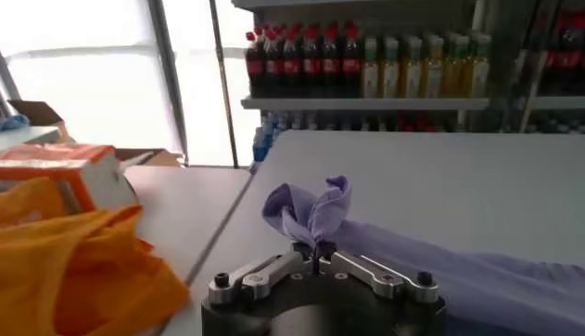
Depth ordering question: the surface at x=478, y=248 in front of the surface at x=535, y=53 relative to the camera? yes
